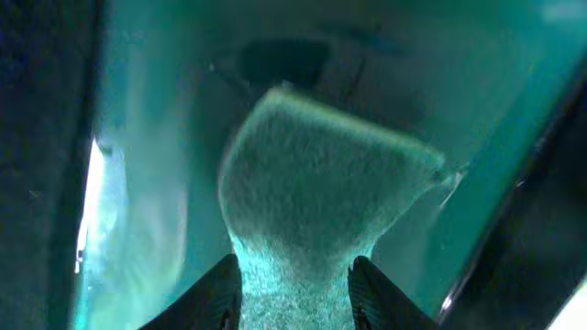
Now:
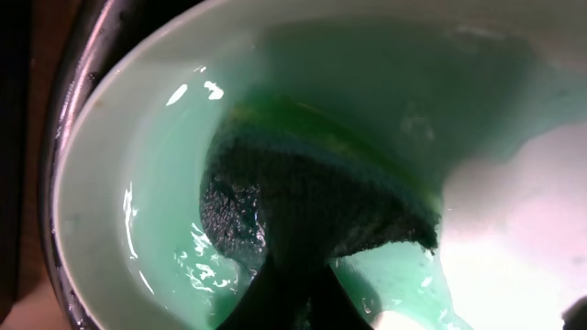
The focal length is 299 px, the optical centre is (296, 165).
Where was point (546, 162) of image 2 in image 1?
out of view
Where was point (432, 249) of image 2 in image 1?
out of view
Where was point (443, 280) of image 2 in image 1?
out of view
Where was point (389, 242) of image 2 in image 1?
out of view
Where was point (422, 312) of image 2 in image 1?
out of view
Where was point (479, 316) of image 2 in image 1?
out of view
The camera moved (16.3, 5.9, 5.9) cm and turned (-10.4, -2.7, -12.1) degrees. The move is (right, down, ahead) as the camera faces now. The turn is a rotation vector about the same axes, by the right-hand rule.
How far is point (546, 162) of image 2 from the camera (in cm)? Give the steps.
In image 1: out of view, so can't triangulate
Depth by eye: about 7.9 cm
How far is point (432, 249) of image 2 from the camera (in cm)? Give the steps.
In image 1: out of view, so can't triangulate
Depth by eye: about 9.6 cm
